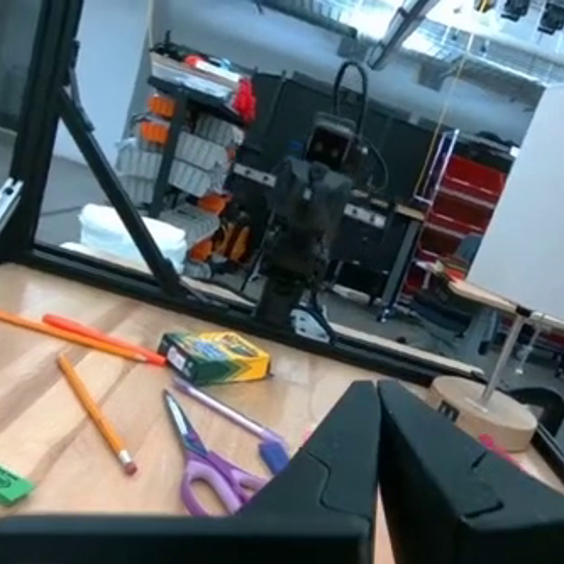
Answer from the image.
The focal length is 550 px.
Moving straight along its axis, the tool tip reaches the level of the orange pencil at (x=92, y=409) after 295 millimetres.
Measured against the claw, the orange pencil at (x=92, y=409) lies left.
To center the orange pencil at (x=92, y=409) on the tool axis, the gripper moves 197 millimetres left and 179 millimetres down.
